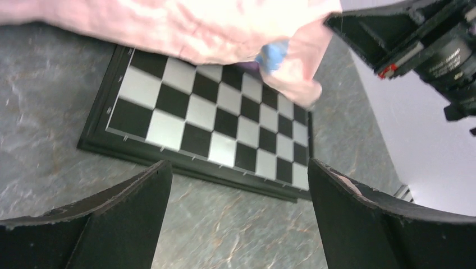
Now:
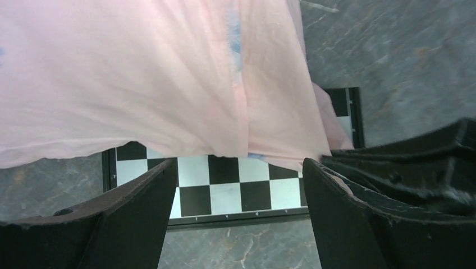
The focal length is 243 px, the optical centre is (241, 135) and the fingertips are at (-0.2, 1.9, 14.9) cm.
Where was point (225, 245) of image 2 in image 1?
[214, 241]
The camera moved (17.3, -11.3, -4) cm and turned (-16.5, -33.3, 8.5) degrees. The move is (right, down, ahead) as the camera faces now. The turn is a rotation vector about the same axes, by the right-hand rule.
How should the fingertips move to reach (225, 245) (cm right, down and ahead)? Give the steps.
Same point in image 1: (214, 241)
Lens distortion: small
Corrected for the turn = (214, 241) rotated by (16.5, 33.3, -8.5) degrees = (373, 163)
Disparity in x = 373 - 225 = 148 px
Pixels from centre = 373 - 241 = 132 px
Depth = (focal length · move right - pixels from centre · move ahead) / disparity = (243 · 17.3 - 132 · (-4)) / 148 = (4203.9 - (-528)) / 148 = 4731.9 / 148 = 32.0 cm
Right of the camera ≈ -2.2 cm
Down from the camera ≈ 14.7 cm
Offset = (right, down, depth) - fingertips = (-2.2, 14.7, 32.0) - (-0.2, 1.9, 14.9) = (-2.0, 12.8, 17.1) cm
Between the fingers? no
